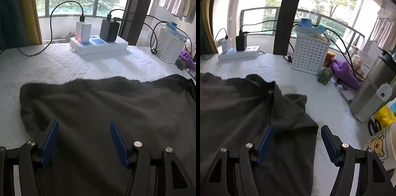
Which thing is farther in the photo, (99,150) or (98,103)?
(98,103)

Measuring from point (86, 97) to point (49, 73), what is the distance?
10.5 cm

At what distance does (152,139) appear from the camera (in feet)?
0.534

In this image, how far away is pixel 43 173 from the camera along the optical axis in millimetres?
96

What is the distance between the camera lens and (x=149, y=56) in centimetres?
37.1

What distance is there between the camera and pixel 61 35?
144.2cm

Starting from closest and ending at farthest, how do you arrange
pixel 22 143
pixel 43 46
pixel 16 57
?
pixel 22 143 < pixel 16 57 < pixel 43 46

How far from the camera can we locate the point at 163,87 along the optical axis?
0.831 ft

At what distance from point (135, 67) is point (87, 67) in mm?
141

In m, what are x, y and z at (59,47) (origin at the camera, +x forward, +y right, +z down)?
(0.288, -0.110, -0.148)

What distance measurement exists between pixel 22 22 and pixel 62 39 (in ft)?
4.732

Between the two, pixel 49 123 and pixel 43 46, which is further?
pixel 43 46

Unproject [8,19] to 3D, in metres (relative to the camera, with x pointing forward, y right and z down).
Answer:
(0.168, -0.238, -0.216)

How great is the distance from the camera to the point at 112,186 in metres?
0.108

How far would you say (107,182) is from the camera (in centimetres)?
11.3

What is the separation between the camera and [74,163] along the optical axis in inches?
4.50

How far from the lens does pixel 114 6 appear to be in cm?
144.7

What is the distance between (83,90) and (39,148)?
130mm

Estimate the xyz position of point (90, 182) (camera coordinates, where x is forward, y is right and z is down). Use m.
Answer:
(0.109, -0.006, 0.105)

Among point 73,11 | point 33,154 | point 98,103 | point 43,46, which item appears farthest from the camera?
point 73,11

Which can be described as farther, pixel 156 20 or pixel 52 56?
pixel 156 20

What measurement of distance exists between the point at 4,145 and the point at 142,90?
0.282 metres

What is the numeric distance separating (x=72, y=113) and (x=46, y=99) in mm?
47
